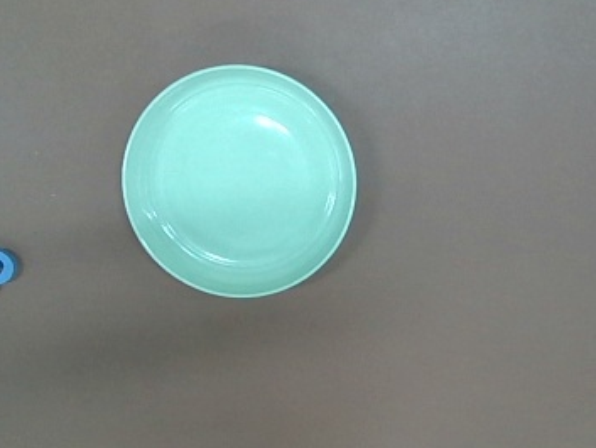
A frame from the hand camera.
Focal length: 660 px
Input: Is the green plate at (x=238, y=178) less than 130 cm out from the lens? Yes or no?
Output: Yes.
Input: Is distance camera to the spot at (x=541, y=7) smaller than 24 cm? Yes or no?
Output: No.
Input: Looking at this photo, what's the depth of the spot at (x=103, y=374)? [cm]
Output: 62.4 cm.
